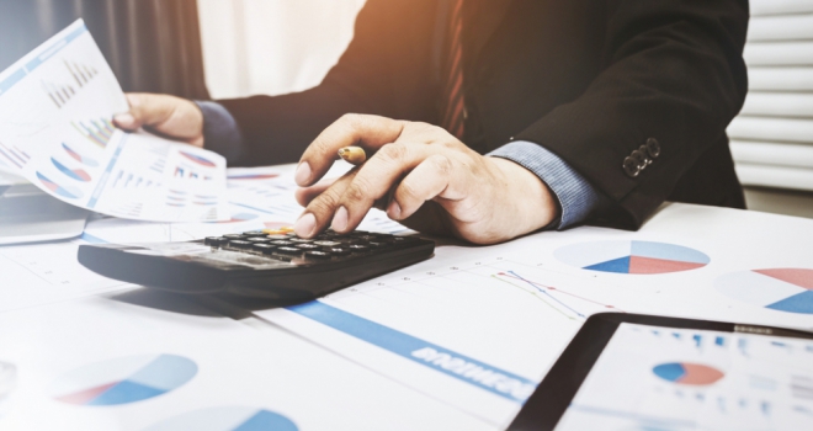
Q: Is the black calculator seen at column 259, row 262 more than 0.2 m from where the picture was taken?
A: Yep
